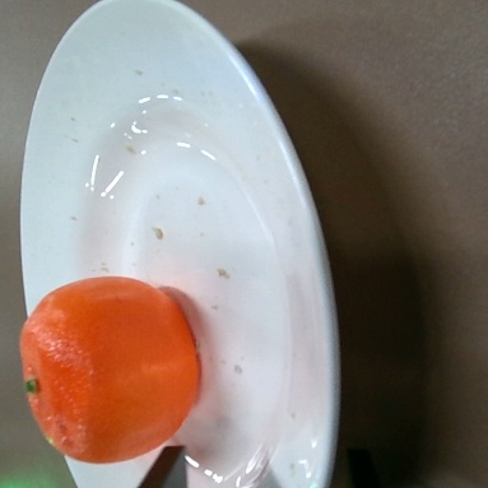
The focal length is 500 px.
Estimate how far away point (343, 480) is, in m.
0.165
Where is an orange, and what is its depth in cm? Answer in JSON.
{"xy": [111, 370], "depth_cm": 17.7}
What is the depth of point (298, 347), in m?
0.151
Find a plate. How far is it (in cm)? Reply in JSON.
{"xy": [162, 172], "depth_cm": 21.0}
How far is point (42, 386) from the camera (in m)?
0.180
